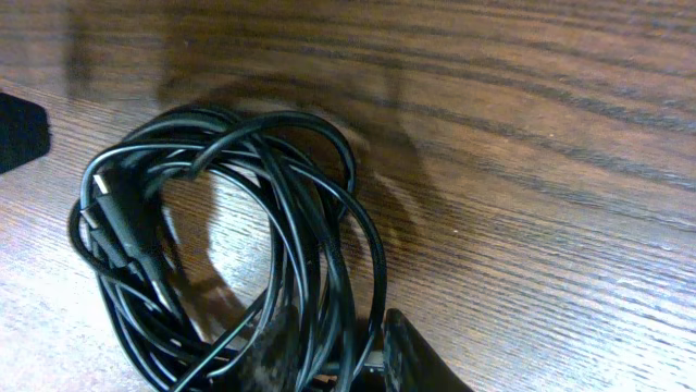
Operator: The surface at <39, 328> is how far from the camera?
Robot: 7.1 inches
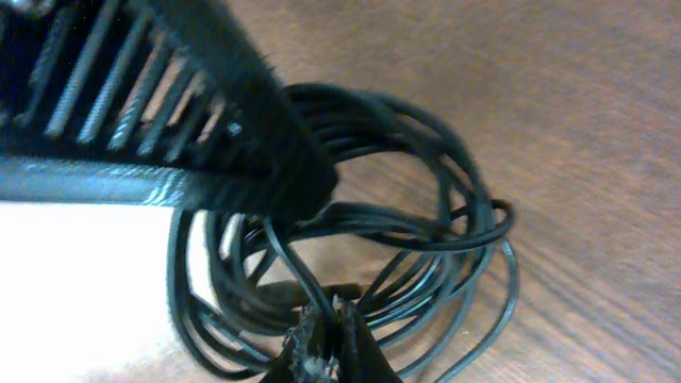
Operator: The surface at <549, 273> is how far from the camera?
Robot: 6.0 inches
